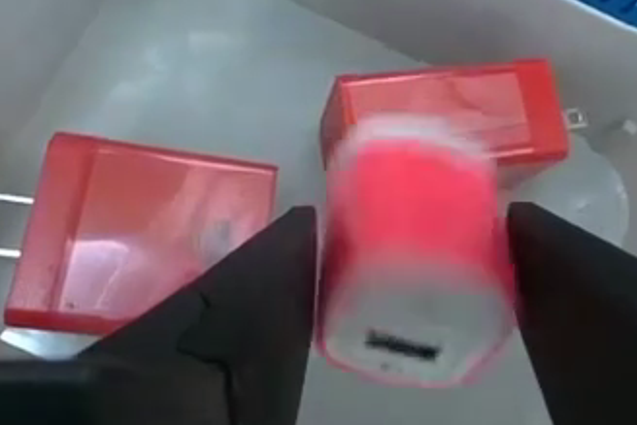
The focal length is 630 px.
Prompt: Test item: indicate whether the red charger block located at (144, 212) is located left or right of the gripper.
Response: Left.

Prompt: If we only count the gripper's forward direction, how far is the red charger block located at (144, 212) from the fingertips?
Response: Approximately 0.037 m.

